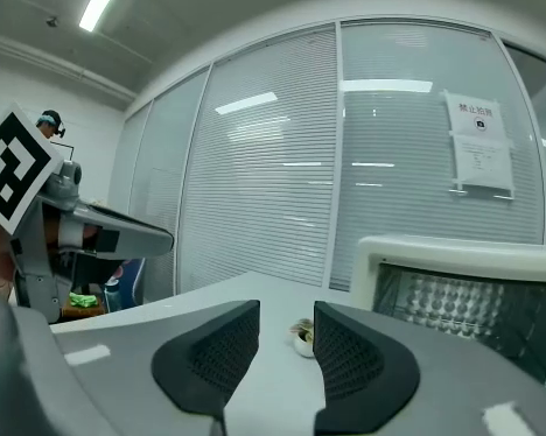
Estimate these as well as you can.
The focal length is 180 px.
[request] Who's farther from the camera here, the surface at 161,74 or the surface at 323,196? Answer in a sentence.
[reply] Of the pair the surface at 161,74 and the surface at 323,196, the one farther out is the surface at 161,74.
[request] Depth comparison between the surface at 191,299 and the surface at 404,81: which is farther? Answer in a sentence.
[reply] Seen from the camera, of the surface at 191,299 and the surface at 404,81 the further one is the surface at 404,81.
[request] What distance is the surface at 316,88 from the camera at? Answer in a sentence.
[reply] The surface at 316,88 lies at roughly 80.4 centimetres from the camera.
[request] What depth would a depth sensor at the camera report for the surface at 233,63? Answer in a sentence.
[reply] The camera is separated from the surface at 233,63 by 113.1 centimetres.
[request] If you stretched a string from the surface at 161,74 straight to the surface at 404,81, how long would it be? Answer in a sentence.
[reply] Taking depth into account, the surface at 161,74 and the surface at 404,81 are 277.8 centimetres apart.
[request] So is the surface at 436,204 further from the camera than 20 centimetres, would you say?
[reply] yes
